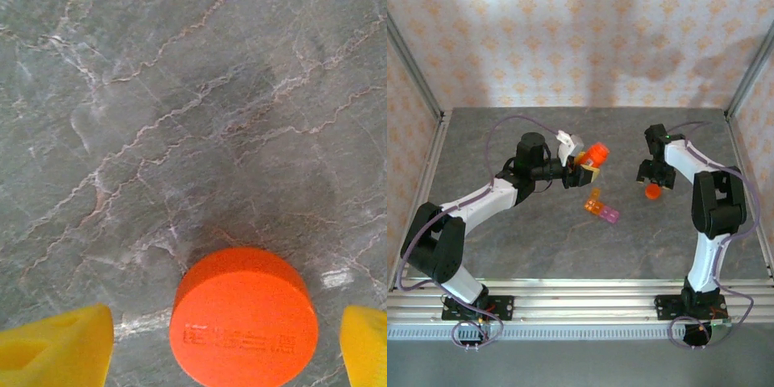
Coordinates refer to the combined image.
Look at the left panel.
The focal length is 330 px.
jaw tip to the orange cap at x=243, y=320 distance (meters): 0.018
